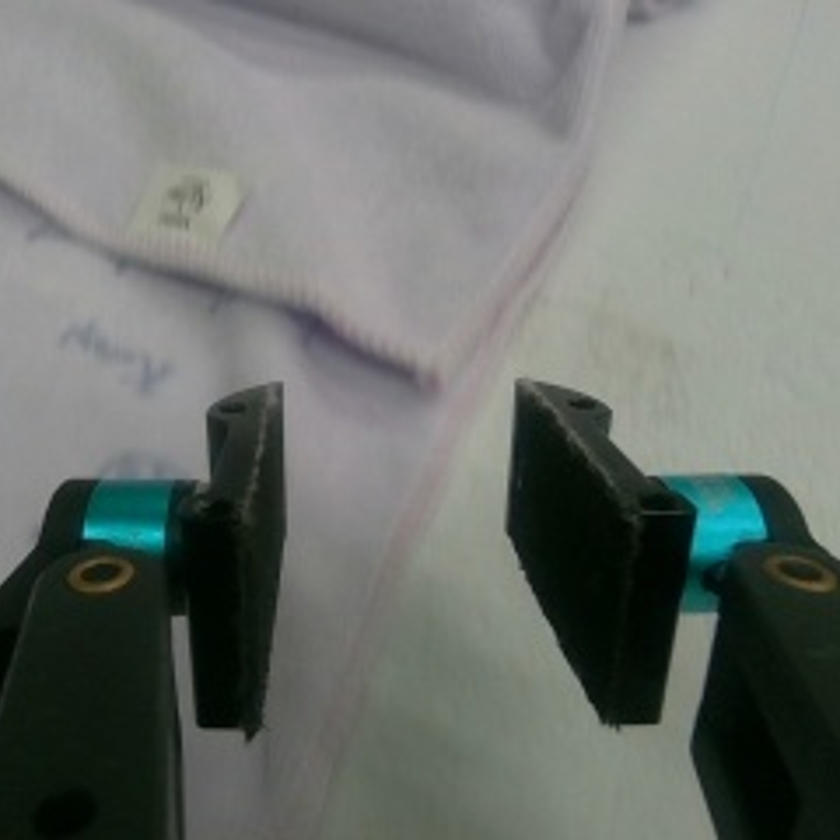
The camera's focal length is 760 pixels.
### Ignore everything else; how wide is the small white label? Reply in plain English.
Something like 2.4 centimeters.

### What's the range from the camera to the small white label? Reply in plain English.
Close to 19.3 centimeters.

